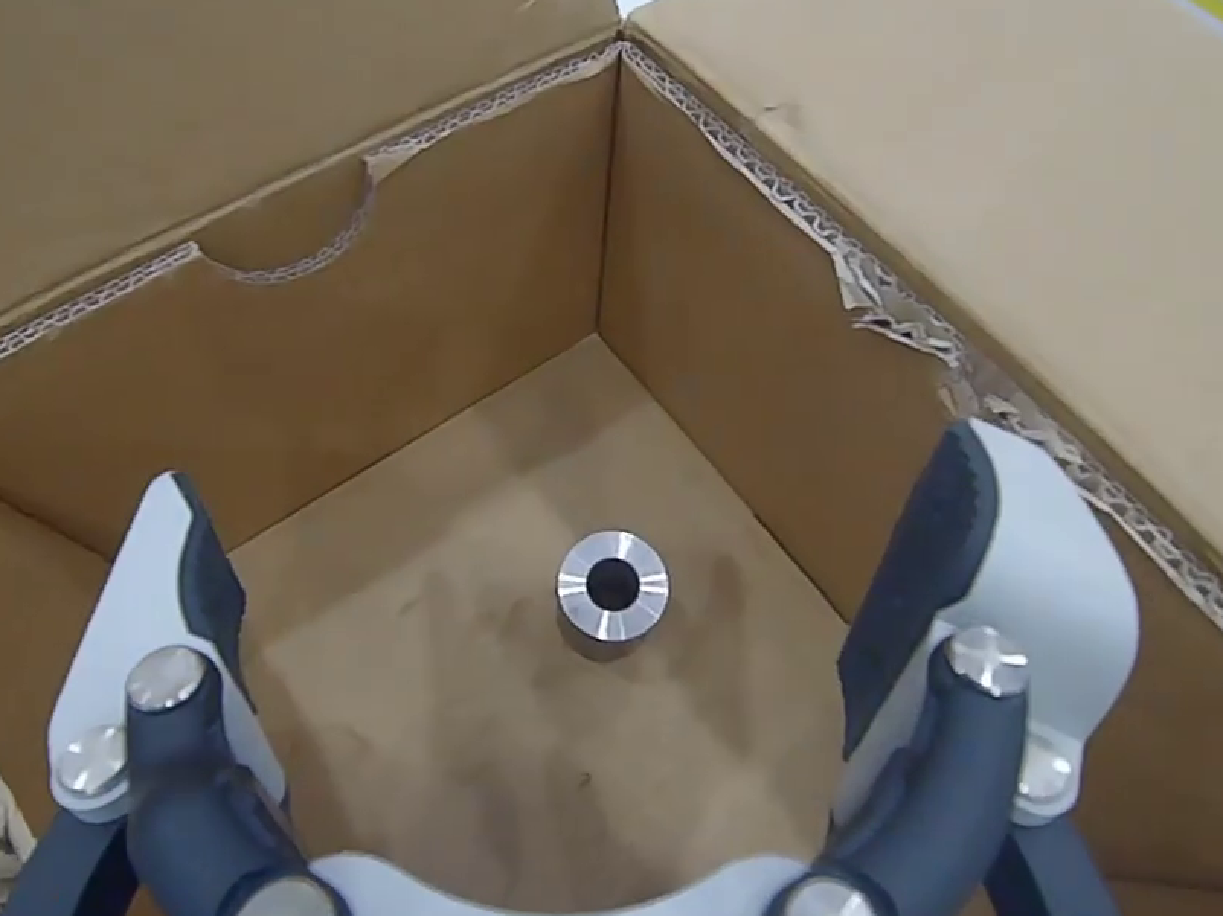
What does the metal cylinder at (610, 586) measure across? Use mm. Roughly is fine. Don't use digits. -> Forty millimetres.
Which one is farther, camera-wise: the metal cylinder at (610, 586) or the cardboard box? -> The metal cylinder.
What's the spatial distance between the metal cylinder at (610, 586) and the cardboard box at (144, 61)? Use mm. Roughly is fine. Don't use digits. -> Two hundred three millimetres.
